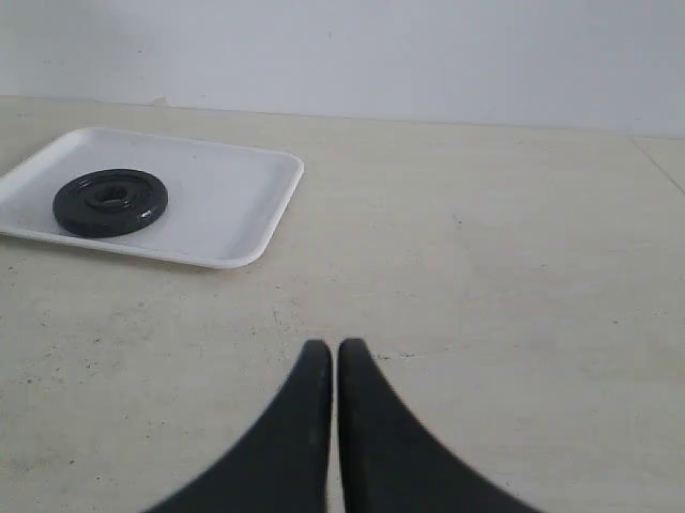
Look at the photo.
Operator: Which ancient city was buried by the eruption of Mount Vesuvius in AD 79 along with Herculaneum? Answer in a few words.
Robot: Pompeii
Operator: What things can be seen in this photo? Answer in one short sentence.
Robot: There is a tray holding a round disc with a raised centre, a tabletop, a wall behind it, and two gripper fingers.
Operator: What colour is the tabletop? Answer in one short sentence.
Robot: The tabletop is light beige.
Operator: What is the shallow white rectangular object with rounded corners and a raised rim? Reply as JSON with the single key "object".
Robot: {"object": "tray"}
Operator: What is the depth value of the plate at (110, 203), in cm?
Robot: 44.2cm.
